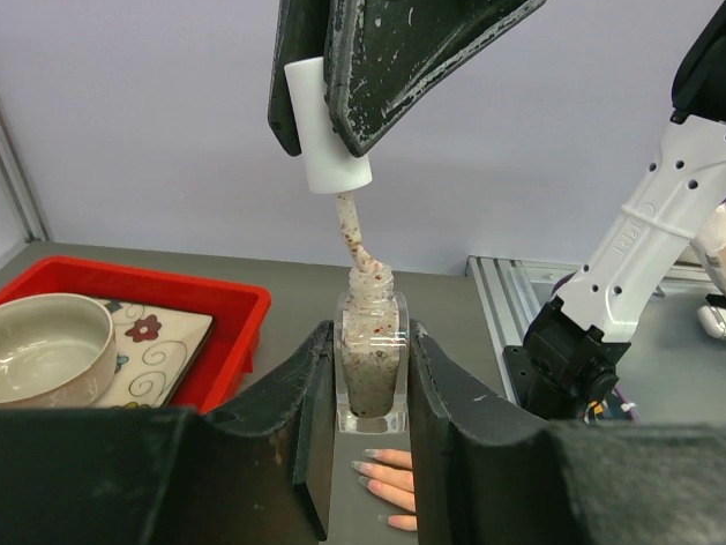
Depth ordering question: the spot at pixel <523, 233> in front of the spot at pixel <317, 353> relative to the camera? Format: JSON
=> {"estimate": false}
Does the camera see the spot at pixel <670, 185> from a shorter distance than the spot at pixel <111, 282>? Format: JSON
=> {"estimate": true}
Give me the depth of the spot at pixel <345, 50>. I need it in cm. Format: JSON
=> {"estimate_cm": 9.5}
i need the depth for the spot at pixel <610, 366>
I need it in cm. Format: JSON
=> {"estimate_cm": 40.5}
Determine the distance from the spot at pixel <610, 366> to the spot at pixel <345, 50>. I need it in cm. Format: JSON
=> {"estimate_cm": 40.8}
Report the point-to-point distance between the spot at pixel <670, 185> and the spot at pixel <523, 233>. I need it in cm. Format: JSON
=> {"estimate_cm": 37.6}
Give me the depth of the spot at pixel <158, 90>. I need it in cm. Format: JSON
=> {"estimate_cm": 62.1}
